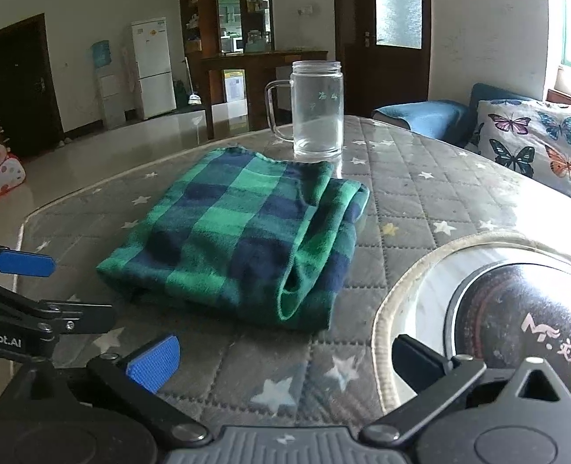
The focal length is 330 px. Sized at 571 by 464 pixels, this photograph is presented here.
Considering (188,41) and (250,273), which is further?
(188,41)

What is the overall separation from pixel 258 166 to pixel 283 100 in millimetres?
3006

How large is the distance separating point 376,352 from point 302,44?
9.737 feet

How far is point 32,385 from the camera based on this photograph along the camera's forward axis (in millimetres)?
59

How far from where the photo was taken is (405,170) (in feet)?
1.429

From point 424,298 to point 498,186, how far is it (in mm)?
288

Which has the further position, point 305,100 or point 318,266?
point 305,100

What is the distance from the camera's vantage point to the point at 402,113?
1.316 meters

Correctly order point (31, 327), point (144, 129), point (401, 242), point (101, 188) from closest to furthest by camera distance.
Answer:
point (31, 327) → point (401, 242) → point (101, 188) → point (144, 129)

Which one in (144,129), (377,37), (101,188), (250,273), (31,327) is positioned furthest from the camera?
(144,129)

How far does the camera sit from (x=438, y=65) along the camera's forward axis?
5.734ft

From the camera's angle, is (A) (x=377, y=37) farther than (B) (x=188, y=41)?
No

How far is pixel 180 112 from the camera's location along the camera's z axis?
4.240 m

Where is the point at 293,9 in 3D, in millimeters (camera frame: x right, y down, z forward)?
(72, -2016, 2481)

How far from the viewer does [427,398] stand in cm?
6.6

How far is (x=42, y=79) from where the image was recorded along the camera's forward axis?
323.6cm

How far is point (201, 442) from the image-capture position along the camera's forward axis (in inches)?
2.01

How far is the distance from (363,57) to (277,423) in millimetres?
2821

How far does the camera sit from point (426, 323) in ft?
0.702

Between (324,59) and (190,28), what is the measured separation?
281.6cm

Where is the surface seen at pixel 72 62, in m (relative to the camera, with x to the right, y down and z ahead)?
(-2.919, -2.415, 3.394)

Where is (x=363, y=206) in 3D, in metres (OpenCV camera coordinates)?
(0.076, -0.025, 0.314)

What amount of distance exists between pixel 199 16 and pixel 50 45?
2.144 metres
